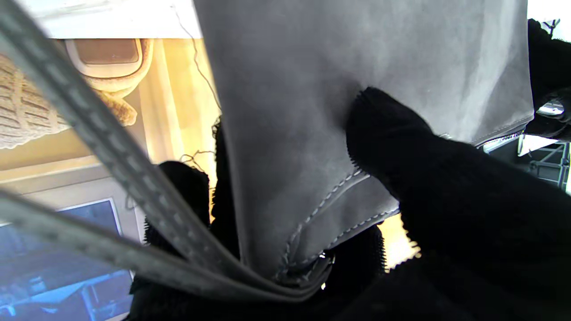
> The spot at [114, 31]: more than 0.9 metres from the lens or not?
no
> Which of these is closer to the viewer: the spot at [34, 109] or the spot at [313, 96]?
spot at [313, 96]
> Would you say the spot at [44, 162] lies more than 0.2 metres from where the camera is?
yes
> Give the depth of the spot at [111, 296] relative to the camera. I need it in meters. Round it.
0.41
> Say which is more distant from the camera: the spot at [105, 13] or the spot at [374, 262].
spot at [105, 13]
